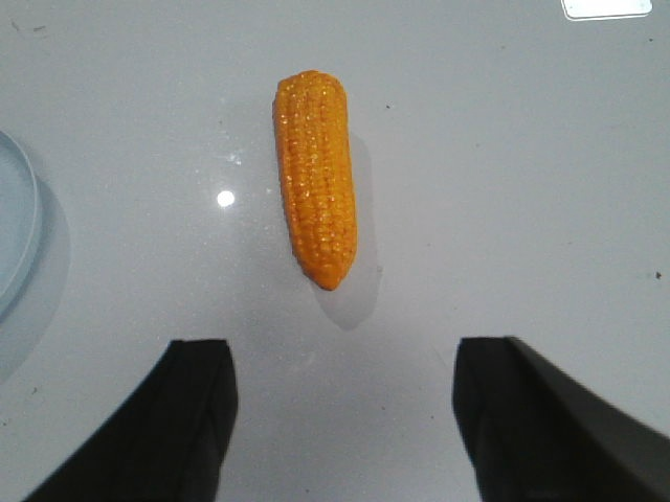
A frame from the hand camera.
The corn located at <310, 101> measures 0.039 meters across.
